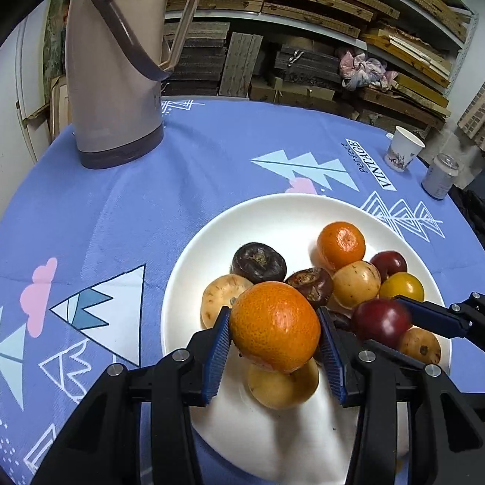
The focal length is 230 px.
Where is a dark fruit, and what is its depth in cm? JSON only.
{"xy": [256, 261], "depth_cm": 17.6}
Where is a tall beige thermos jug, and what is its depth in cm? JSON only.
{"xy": [115, 132], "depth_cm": 22.4}
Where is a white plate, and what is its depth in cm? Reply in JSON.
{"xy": [303, 443], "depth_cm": 12.1}
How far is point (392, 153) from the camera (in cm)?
40.3
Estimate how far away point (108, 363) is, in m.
0.129
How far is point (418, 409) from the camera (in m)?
0.053
